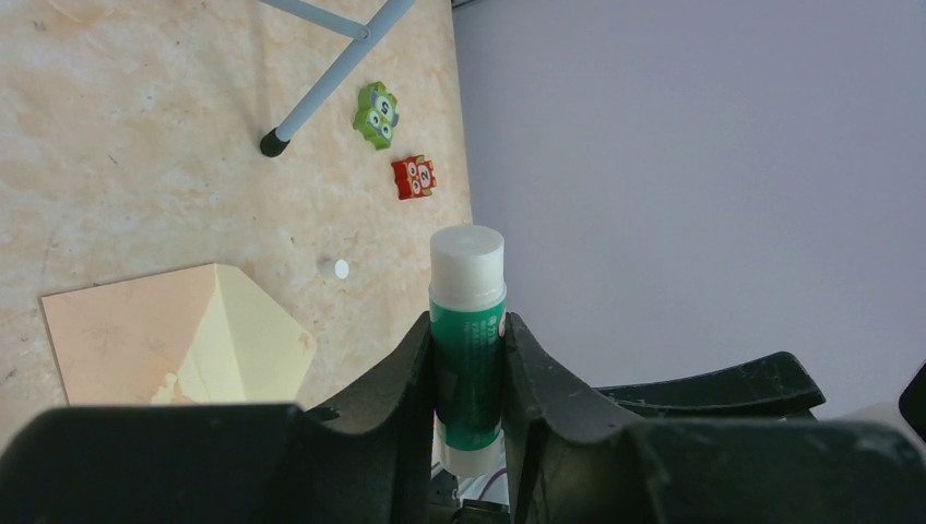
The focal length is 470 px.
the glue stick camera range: 11.0 cm.
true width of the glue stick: 1.7 cm.
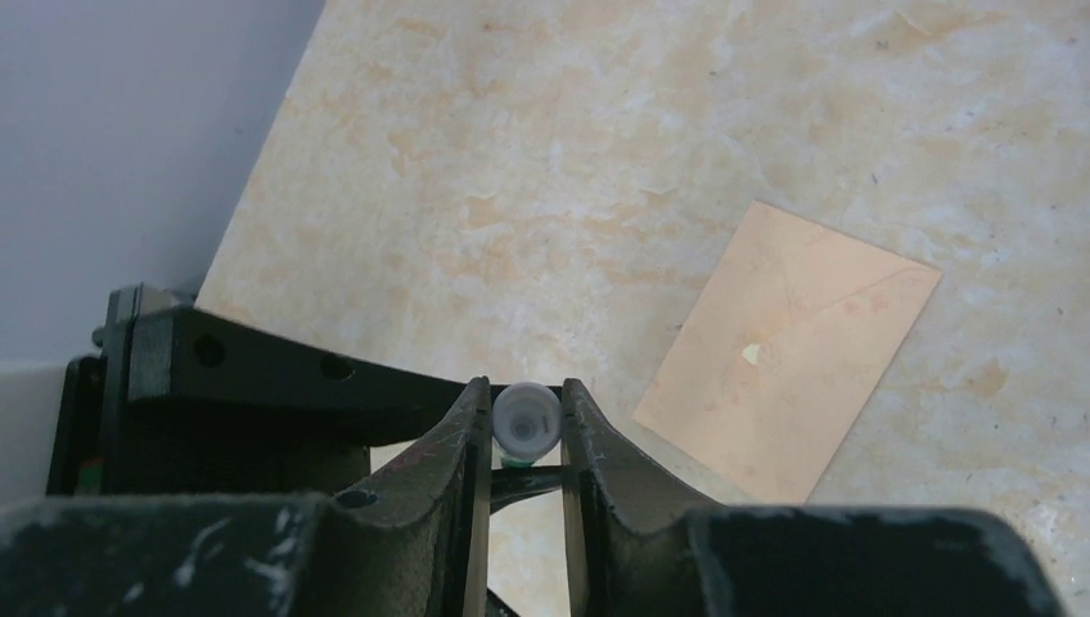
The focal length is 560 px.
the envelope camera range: 32.9 cm.
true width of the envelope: 11.1 cm.
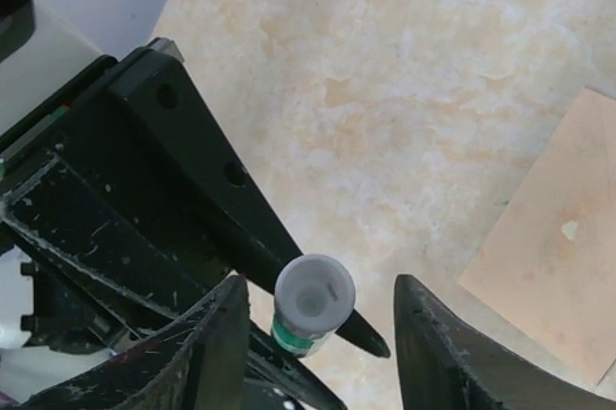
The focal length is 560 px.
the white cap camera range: 13.6 cm.
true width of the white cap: 1.9 cm.
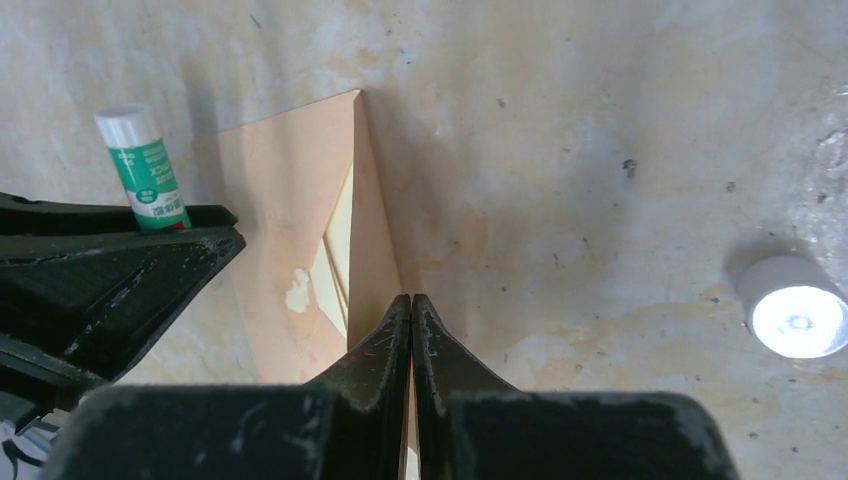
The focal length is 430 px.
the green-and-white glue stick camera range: 16.0 cm.
